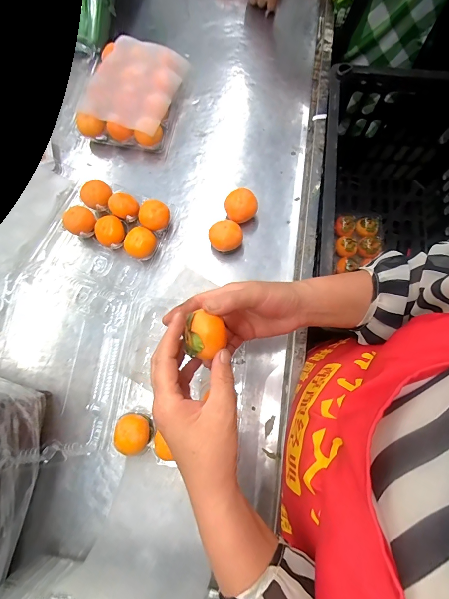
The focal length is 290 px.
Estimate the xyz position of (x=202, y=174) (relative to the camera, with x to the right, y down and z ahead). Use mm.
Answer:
(-39, -229, 530)

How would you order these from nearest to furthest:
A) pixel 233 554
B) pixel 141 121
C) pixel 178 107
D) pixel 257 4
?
1. pixel 233 554
2. pixel 141 121
3. pixel 178 107
4. pixel 257 4

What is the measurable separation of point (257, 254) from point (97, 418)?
0.344m

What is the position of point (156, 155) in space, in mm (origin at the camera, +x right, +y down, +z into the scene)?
(-126, -268, 541)

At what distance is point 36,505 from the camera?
0.400 m

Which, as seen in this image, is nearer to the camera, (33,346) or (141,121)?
(33,346)

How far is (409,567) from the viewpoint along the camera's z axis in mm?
152

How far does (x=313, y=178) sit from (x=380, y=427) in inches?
16.89

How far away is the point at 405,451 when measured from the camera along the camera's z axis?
0.176 m

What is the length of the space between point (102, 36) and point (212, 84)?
0.247 metres

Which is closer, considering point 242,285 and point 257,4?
point 242,285

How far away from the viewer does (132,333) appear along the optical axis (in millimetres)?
443

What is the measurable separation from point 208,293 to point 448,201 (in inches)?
26.23

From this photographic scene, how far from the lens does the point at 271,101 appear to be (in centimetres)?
57.8

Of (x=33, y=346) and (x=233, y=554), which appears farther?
(x=33, y=346)

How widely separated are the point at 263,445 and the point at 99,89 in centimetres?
65.9

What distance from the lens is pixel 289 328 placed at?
1.081 feet

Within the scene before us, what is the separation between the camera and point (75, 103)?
533 millimetres

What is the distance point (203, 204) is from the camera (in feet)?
1.691

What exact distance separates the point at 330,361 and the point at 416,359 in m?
0.155

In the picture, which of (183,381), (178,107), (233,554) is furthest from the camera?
(178,107)

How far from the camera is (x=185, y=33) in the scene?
0.616 metres

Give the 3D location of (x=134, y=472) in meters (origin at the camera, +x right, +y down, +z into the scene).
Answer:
(-0.129, 0.246, 0.412)
